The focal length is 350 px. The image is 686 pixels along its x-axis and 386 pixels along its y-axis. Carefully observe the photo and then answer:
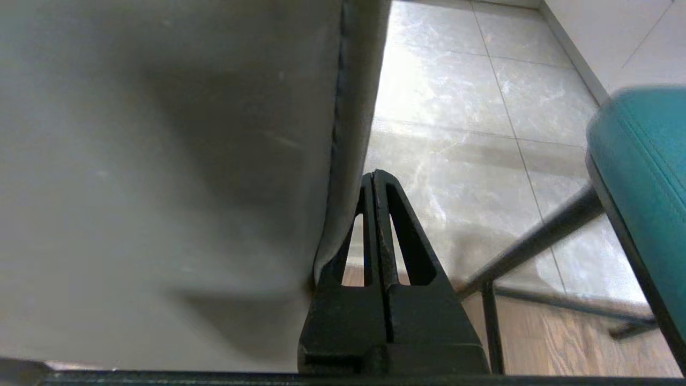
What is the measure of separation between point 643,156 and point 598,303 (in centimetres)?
72.4

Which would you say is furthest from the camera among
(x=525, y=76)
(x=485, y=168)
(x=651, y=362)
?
(x=525, y=76)

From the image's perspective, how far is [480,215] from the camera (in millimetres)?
1034

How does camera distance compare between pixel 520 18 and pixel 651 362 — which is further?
pixel 520 18

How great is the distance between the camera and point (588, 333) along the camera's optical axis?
82.9 cm

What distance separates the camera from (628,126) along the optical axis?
0.360m

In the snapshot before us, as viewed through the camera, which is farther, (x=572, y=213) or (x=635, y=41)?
(x=635, y=41)

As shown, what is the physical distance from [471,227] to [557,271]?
0.248 m

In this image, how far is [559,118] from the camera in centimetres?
140.9

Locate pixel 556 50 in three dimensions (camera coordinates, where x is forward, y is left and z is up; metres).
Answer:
(1.793, -1.095, 0.748)

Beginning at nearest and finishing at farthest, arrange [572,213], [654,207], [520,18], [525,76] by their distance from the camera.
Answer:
[654,207] → [572,213] → [525,76] → [520,18]

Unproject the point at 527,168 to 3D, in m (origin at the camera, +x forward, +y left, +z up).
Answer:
(1.191, -0.625, 0.088)

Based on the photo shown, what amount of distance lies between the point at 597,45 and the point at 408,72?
880 mm

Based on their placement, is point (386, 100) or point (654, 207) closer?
point (654, 207)

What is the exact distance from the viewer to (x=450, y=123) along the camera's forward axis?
1.316 metres

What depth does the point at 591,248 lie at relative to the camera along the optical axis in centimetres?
99.7

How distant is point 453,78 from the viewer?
60.44 inches

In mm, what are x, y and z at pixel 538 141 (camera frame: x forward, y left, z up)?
(1296, -720, 199)

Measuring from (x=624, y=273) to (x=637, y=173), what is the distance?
0.808 metres

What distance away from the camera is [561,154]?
49.65 inches

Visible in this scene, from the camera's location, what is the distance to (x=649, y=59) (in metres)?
1.249

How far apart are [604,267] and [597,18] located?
1.282 metres

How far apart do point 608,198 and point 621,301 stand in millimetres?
721
